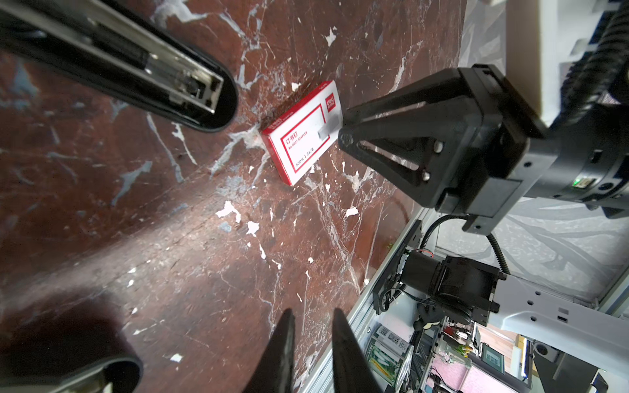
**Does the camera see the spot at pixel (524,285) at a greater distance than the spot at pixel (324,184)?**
yes

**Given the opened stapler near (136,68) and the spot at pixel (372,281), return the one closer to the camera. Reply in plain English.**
Of the opened stapler near (136,68) and the spot at pixel (372,281), the one in front from the camera's view is the opened stapler near (136,68).

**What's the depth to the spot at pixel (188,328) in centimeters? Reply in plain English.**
The distance from the camera to the spot at pixel (188,328) is 13.3 centimeters.

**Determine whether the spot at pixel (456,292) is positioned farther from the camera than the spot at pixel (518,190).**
yes

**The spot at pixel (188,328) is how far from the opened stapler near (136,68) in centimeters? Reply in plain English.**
The distance from the opened stapler near (136,68) to the spot at pixel (188,328) is 13.1 centimeters.

